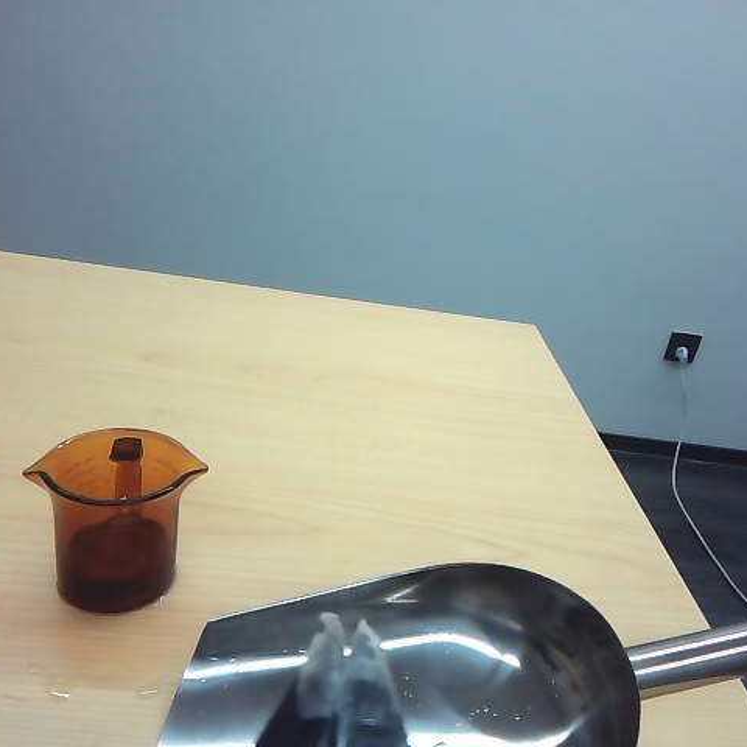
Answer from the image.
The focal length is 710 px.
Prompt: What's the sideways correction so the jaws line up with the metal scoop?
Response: Right by 4.2 centimetres.

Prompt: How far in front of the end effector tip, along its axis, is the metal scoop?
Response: Roughly 12.0 centimetres.

